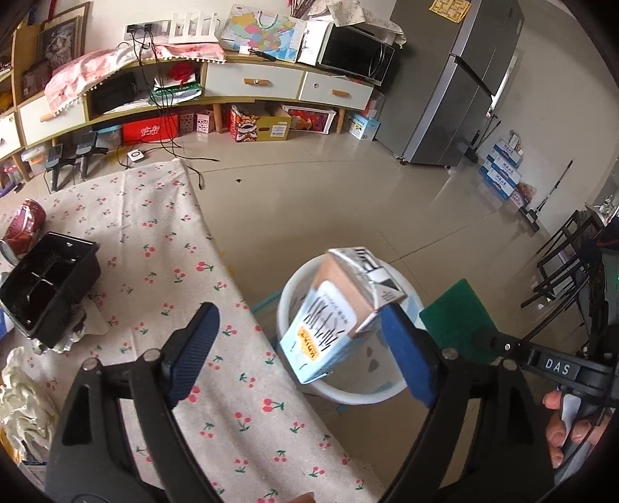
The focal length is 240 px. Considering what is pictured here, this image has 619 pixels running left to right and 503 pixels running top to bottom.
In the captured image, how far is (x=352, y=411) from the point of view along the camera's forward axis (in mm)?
436

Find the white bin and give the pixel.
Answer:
(360,391)

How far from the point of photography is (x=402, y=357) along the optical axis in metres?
0.082

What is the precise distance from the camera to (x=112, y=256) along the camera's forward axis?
201 millimetres

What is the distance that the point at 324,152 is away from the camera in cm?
118.1

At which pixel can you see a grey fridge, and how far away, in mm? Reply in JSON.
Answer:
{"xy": [457, 81], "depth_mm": 905}

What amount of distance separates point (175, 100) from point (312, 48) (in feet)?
2.300

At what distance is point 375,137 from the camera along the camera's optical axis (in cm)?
150.5

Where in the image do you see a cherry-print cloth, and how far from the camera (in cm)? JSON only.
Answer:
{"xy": [163, 248], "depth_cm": 23.2}

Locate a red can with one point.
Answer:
(23, 224)

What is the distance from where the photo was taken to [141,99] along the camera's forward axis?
73.7 cm

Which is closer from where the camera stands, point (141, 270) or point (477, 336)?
point (477, 336)

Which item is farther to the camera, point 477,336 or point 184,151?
point 184,151

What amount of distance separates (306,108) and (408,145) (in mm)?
672

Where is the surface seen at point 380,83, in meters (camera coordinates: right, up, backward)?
(0.484, 0.961, -1.139)

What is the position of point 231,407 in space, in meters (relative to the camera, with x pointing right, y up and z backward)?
(-0.055, -0.134, -0.154)

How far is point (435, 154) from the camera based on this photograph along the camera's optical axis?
55.42 inches

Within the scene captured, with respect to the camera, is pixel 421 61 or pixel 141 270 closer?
pixel 141 270

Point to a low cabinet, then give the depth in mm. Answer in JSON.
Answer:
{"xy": [252, 81], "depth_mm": 891}

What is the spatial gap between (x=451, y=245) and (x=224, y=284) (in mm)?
1066

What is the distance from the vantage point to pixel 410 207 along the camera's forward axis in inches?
41.52

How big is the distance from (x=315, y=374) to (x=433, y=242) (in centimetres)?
95.2

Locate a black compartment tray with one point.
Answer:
(47, 286)
